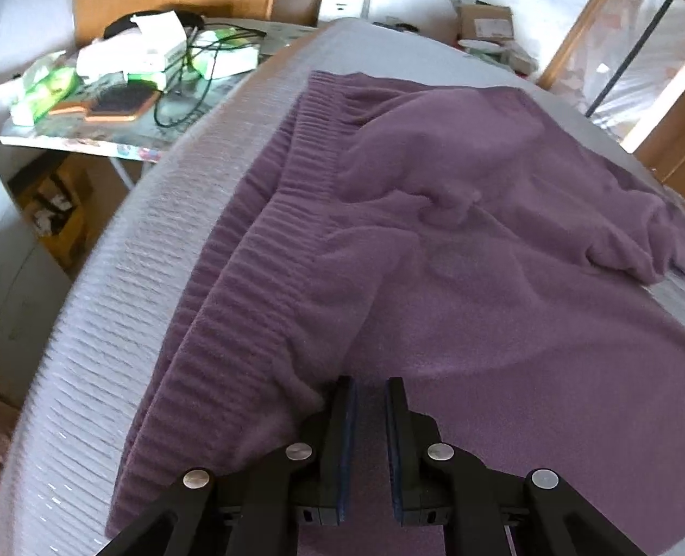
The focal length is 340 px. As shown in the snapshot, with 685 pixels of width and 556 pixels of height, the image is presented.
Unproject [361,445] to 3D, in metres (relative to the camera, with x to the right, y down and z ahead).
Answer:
(0.006, 0.059, 0.108)

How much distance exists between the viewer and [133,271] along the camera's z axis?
0.138m

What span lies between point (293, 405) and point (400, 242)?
84 mm

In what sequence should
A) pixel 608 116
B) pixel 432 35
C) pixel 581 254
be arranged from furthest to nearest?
1. pixel 608 116
2. pixel 432 35
3. pixel 581 254

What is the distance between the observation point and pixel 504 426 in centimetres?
12.0

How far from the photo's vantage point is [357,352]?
0.127 m

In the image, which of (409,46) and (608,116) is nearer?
(409,46)

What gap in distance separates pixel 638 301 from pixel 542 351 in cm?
11.1

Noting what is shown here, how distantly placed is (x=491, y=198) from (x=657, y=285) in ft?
0.727

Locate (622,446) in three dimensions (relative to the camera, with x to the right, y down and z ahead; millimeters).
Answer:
(149, 89, 116)

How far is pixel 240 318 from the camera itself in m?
0.114

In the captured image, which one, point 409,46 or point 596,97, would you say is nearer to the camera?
point 409,46

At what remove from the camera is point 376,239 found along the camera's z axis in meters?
0.145

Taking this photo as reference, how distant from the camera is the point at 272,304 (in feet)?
0.392

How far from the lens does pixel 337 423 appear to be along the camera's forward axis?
0.085m

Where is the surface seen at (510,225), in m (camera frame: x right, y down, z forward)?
(0.097, -0.032, 0.176)

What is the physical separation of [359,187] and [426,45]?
1.236ft

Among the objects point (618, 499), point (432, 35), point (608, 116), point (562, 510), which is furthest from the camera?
point (608, 116)

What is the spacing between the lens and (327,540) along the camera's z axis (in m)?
0.087

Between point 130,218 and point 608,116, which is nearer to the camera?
point 130,218

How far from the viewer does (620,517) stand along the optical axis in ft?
0.317

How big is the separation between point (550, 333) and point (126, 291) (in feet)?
0.677

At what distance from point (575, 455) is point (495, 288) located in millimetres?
95
